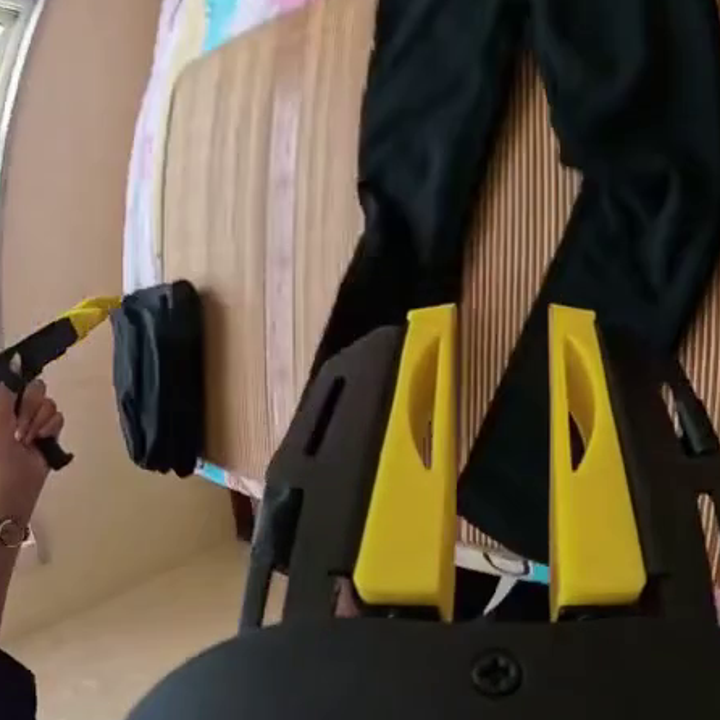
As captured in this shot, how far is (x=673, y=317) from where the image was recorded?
12.43 inches

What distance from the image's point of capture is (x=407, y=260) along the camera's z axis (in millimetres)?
488

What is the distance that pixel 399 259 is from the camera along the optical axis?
1.612 ft

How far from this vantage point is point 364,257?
1.670 ft

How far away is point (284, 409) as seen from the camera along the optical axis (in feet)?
2.155
